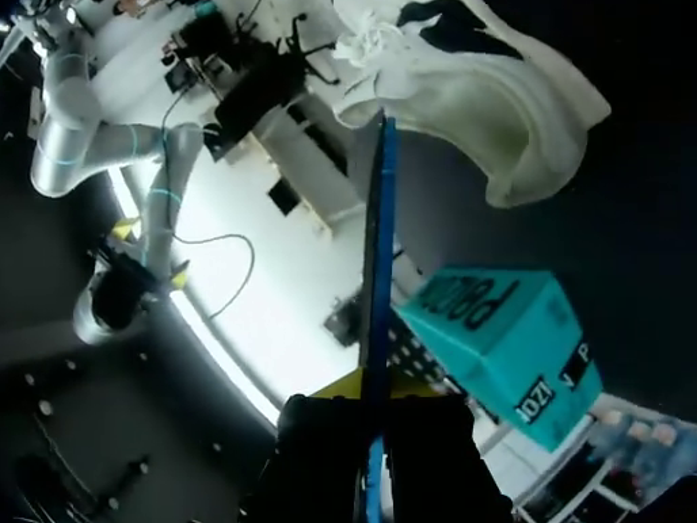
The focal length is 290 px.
1. camera to pixel (303, 29) distance pls
approximately 1.66 m
2. which one is more distant pixel (166, 438) or pixel (216, 447)
pixel (216, 447)
3. From where this photo was taken, how far away is pixel (235, 359)?
approximately 3.09 m
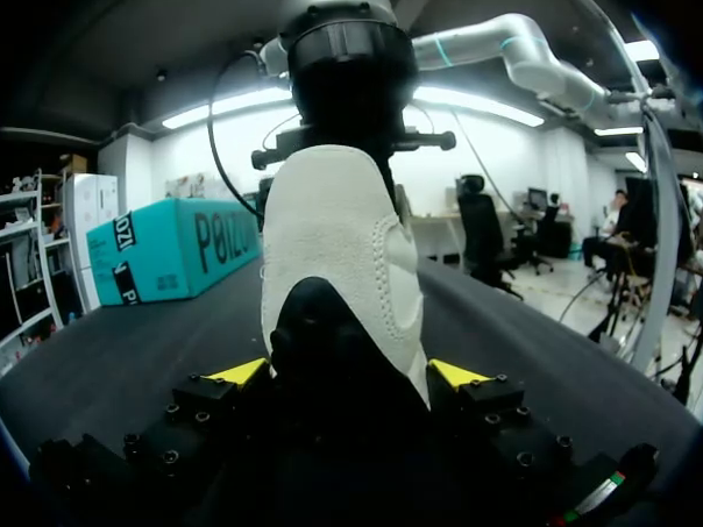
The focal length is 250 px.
4. camera to pixel (532, 270) distance pls
approximately 2.66 m
5. which one is more distant pixel (171, 253) or pixel (395, 116)
pixel (171, 253)
6. From where this photo was taken, how far away is pixel (183, 228)?
approximately 0.31 m
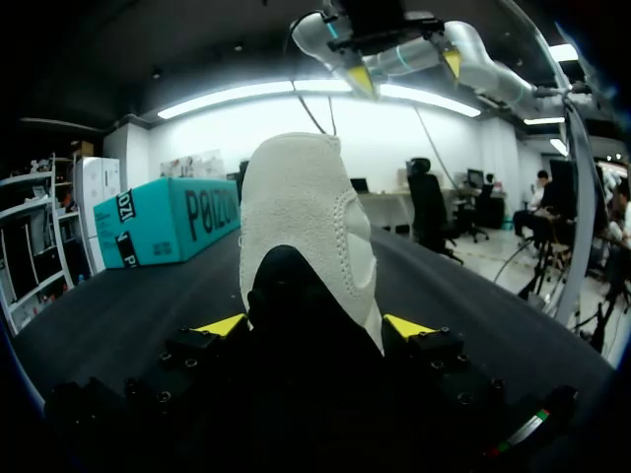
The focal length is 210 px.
7. camera to pixel (173, 213) distance pls
approximately 0.30 m
8. From where this photo was taken, how far away is pixel (174, 120)?
approximately 2.61 m
